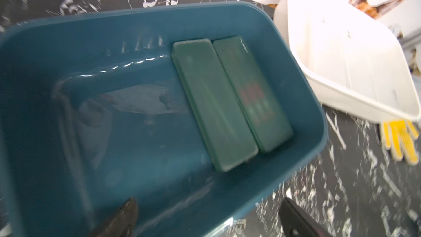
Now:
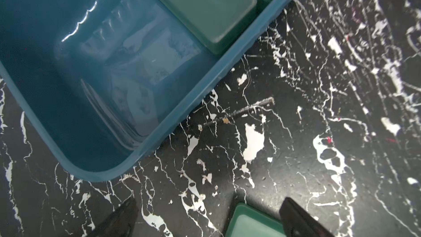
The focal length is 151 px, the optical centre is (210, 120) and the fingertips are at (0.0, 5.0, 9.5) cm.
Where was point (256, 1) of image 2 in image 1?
[258, 150]
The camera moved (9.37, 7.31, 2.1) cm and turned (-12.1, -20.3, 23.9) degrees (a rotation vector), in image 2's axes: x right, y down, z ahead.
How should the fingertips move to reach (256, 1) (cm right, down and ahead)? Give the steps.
In image 1: (258, 150)
Lens distortion: small, but non-square pixels can throw off triangulation
Depth ~ 16.2 cm
Right of the camera ~ 5.0 cm
Down from the camera ~ -12.0 cm
From the fingertips = (right, down, depth) - fingertips = (5.0, -12.0, 16.2) - (0.0, 5.0, 9.5) = (5.0, -17.0, 6.7) cm
Between the fingers? no
